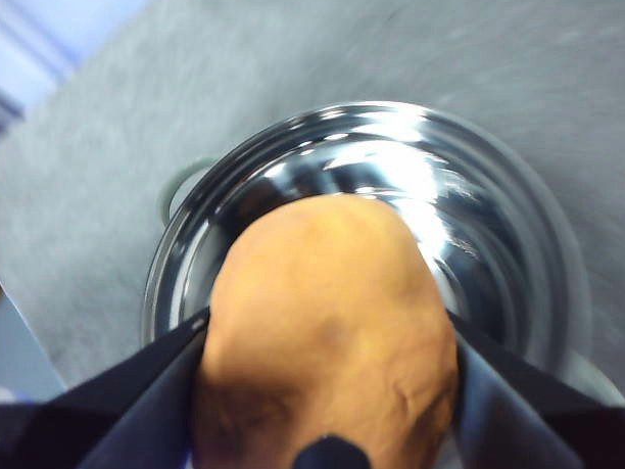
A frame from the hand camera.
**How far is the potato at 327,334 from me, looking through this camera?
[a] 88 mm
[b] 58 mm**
a

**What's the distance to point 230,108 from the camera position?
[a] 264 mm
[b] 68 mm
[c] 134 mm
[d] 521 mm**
d

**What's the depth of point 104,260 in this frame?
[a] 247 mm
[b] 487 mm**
b

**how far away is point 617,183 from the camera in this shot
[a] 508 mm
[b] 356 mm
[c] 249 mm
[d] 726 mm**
b

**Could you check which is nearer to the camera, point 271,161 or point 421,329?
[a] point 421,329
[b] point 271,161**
a

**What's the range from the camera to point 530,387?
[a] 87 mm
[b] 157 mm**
a

